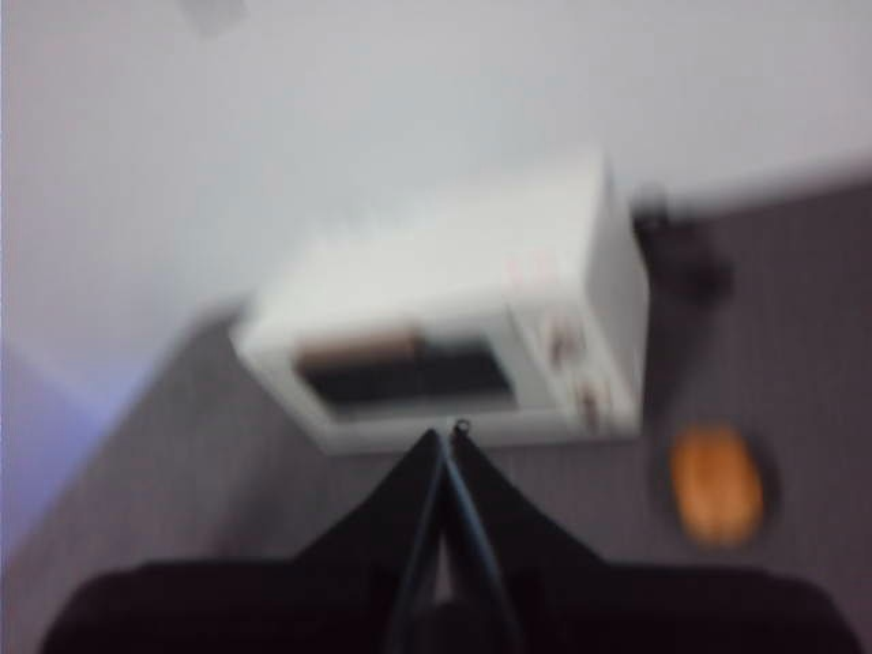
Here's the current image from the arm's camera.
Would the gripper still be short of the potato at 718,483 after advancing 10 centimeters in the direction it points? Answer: yes
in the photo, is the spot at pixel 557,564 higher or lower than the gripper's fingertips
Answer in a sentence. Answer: In the photo, the spot at pixel 557,564 appears lower than the gripper's fingertips.
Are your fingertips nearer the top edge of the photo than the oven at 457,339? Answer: No.
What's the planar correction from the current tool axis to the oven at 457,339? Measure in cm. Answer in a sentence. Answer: The in-plane displacement from the gripper axis to the oven at 457,339 amounts to 1.0 centimeters to the right and 12.9 centimeters down.
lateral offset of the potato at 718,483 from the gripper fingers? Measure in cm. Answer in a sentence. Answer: The lateral move that lines the hand up with the potato at 718,483 is 20.8 centimeters to the right.
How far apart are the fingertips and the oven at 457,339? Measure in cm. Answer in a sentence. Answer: The straight-line distance between the gripper tips and the oven at 457,339 is 39.1 centimeters.
